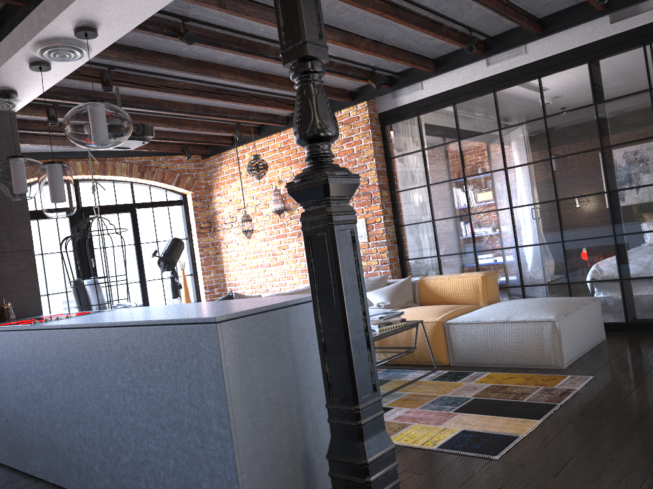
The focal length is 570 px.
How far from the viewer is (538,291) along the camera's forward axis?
17.2ft

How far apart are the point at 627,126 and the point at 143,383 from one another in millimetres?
4282

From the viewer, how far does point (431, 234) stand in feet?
19.5

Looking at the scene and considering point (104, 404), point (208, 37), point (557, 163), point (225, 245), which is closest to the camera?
point (104, 404)

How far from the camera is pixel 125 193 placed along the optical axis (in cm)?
4338

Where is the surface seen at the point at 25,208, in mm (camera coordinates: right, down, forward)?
(-2297, -303, 4320)

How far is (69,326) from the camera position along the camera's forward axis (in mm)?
2654

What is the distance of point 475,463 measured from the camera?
248cm

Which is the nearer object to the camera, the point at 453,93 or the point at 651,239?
the point at 651,239

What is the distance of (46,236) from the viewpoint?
41.1m

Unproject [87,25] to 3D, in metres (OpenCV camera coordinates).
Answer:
(-1.30, -1.21, 3.07)

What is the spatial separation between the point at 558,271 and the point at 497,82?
1844 mm

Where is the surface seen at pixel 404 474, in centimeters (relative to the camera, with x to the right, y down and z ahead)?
(34, 99, 246)

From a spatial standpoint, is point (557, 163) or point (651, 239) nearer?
point (651, 239)

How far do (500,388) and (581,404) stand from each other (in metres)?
0.58

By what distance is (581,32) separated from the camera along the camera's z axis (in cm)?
478

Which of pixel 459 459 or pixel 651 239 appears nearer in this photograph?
pixel 459 459

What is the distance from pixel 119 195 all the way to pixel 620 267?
140 feet

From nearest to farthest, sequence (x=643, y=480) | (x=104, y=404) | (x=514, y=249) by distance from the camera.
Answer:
(x=643, y=480)
(x=104, y=404)
(x=514, y=249)

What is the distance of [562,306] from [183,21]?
11.1 ft

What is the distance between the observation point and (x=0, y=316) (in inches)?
159

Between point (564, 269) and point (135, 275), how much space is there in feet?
137

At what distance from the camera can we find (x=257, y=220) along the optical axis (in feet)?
24.3
